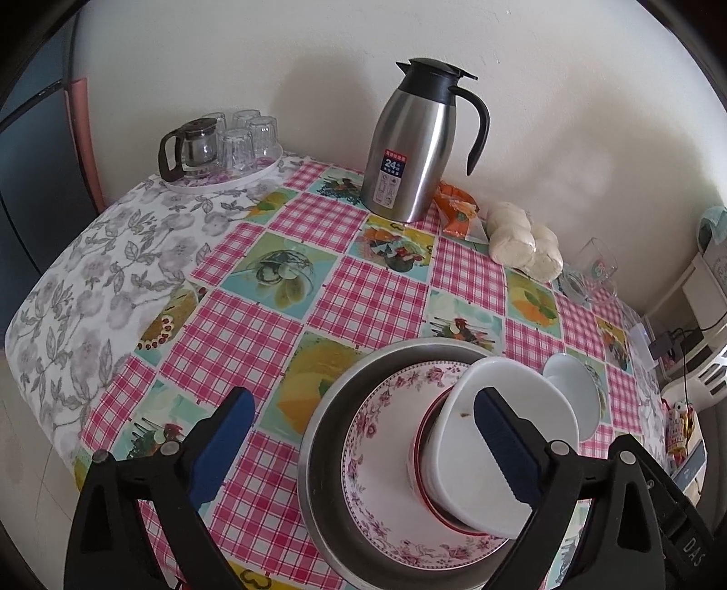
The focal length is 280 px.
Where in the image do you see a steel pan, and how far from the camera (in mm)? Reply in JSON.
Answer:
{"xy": [325, 436], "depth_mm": 185}

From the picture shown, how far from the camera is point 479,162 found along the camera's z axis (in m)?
0.47

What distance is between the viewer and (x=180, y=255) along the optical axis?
1.071ft

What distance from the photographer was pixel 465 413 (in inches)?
7.87

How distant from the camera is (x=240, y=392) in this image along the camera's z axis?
3.86 inches

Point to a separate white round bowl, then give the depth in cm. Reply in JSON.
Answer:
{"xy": [575, 395], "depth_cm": 27.0}

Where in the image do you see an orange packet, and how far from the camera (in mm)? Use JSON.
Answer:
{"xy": [457, 209], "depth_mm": 432}

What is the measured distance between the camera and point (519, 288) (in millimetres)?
408

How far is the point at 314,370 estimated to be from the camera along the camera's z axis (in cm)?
27.4

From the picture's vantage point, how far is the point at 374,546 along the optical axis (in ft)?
0.46

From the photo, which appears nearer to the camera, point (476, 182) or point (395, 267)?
point (395, 267)

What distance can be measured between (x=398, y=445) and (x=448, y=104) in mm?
429

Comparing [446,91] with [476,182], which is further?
[476,182]

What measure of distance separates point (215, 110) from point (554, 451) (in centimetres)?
84.8

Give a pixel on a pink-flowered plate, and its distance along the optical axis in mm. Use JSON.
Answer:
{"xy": [386, 459], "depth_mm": 204}

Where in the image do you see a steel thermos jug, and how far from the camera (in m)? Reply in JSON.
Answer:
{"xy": [418, 145], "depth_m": 0.348}

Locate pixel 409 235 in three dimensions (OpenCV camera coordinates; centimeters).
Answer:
(7.5, -12.3, 43.1)

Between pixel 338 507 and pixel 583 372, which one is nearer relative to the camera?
pixel 338 507

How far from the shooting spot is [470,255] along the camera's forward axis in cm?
43.2

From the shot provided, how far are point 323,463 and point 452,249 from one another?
0.37 meters

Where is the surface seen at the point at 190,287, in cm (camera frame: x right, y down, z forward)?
(-21.5, -3.1, 30.0)

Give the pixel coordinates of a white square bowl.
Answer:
[516, 405]

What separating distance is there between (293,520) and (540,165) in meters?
0.68
